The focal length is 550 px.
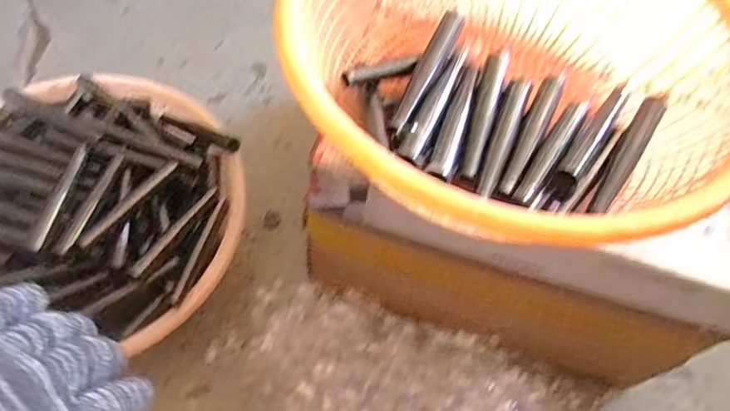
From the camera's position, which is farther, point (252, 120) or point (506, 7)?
point (252, 120)

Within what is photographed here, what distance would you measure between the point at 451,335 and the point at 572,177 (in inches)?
11.53

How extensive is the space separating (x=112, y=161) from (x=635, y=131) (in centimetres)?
58.0

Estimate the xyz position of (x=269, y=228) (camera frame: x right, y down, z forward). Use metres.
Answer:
(-0.141, 0.034, 0.808)

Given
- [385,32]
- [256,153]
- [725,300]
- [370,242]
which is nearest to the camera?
[725,300]

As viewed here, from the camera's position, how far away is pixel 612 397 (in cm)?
70.2

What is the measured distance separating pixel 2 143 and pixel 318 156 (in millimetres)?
428

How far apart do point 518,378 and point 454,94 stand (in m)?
0.322

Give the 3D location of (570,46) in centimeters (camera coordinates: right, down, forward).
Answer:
(22.9, -17.7, 61.0)

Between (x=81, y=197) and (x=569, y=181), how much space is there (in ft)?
1.733

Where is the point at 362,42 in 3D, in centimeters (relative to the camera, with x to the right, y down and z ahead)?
(-0.2, -17.3, 58.2)

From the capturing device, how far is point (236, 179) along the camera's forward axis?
0.697m

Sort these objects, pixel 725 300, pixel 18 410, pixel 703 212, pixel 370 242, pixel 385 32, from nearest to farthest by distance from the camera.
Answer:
pixel 18 410 < pixel 703 212 < pixel 725 300 < pixel 385 32 < pixel 370 242

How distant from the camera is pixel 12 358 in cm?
23.6

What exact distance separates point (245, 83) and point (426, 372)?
0.564 meters

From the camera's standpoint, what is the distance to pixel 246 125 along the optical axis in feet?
2.925

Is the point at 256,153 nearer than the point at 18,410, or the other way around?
the point at 18,410

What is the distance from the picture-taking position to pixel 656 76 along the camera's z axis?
548 mm

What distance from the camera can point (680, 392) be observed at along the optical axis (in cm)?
70.3

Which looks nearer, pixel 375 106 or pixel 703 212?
pixel 703 212

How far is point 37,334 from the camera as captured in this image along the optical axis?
0.859 feet

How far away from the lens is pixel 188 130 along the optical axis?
0.784 meters

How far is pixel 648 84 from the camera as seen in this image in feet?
1.818
